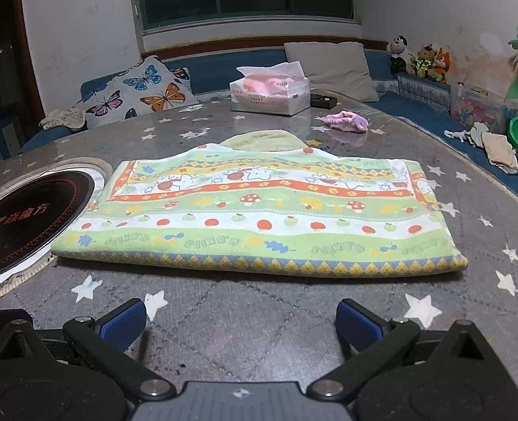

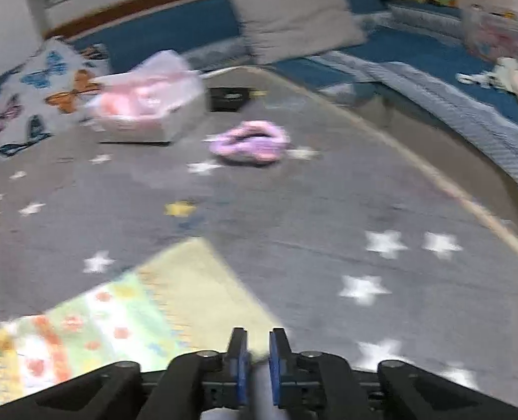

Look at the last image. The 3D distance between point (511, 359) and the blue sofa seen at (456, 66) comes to 148.5 cm.
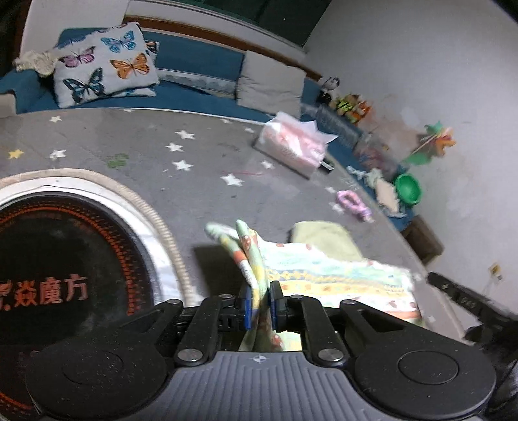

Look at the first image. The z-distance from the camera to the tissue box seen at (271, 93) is 46.6 cm.
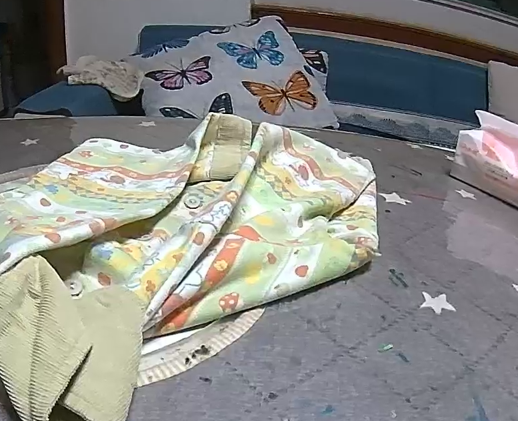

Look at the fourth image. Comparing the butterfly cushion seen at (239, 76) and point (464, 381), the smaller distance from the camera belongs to point (464, 381).
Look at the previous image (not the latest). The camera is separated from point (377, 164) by 162.3 cm.
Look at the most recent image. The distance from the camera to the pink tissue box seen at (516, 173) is 48.3 cm.
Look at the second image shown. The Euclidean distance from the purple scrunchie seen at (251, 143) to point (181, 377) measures 24.9 cm.
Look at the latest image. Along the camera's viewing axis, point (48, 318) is 18.4 cm out.
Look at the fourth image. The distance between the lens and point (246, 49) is 166.5 cm.
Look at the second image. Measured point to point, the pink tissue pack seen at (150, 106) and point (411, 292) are 30.2 cm apart.
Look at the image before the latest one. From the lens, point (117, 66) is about 88.7 cm away.
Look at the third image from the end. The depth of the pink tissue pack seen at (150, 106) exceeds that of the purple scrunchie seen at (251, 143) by 5.3 cm.
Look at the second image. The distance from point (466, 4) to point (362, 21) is 59.9 cm.
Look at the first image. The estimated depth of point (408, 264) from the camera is 16.6 cm.
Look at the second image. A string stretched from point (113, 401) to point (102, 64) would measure 173.4 cm.
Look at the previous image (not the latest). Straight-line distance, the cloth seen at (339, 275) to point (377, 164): 167.6 cm.
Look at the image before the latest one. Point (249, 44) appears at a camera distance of 178.3 cm.
